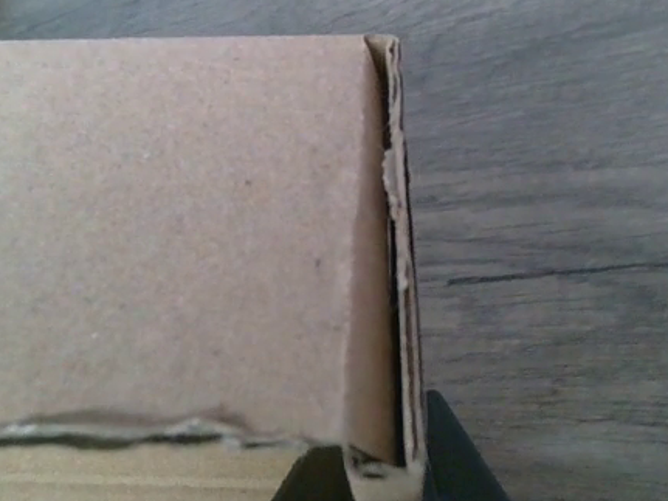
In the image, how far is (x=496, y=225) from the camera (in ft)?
0.598

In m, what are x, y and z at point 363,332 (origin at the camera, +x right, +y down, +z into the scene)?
(0.004, 0.010, 0.076)

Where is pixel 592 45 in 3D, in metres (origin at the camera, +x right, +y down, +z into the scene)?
(0.083, -0.065, 0.183)

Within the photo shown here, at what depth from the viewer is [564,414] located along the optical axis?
15.7 centimetres

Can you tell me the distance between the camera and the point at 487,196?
187 millimetres

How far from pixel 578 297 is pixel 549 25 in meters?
0.093

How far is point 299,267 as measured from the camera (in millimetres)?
79

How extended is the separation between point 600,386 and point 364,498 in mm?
105

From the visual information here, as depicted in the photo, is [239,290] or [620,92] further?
[620,92]

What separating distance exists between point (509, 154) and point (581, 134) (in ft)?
0.075

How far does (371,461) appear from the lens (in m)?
0.069

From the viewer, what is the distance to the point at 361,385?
2.84 inches

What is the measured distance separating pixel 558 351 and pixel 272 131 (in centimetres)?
11.0

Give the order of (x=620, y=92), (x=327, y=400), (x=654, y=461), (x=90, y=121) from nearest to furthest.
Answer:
1. (x=327, y=400)
2. (x=90, y=121)
3. (x=654, y=461)
4. (x=620, y=92)

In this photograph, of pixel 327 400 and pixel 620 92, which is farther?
pixel 620 92

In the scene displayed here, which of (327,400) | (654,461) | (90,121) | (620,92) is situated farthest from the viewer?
(620,92)

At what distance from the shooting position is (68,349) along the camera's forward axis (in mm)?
77

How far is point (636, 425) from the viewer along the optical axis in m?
0.148

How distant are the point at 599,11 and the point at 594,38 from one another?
1.0 cm

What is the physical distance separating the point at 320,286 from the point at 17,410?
3.8 cm

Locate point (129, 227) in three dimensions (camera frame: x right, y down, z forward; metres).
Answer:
(-0.028, -0.003, 0.086)

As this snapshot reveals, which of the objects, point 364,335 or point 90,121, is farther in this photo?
point 90,121

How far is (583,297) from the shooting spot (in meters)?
0.163
